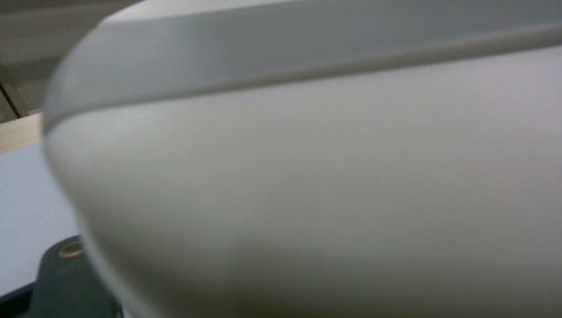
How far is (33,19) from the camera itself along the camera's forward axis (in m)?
0.993

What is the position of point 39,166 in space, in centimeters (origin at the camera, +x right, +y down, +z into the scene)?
(-16.1, 0.5, 19.0)

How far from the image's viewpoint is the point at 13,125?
269mm

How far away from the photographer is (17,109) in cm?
106.6

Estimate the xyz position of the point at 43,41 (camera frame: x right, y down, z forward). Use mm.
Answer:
(-865, -427, 1036)

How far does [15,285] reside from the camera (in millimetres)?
125

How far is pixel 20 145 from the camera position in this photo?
0.806ft

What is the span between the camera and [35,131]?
0.262 metres

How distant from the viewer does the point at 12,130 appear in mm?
261

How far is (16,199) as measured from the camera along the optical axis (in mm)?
165

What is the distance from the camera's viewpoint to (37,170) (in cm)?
18.6

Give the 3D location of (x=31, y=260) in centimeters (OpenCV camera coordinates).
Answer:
(-11.9, 4.8, 13.6)
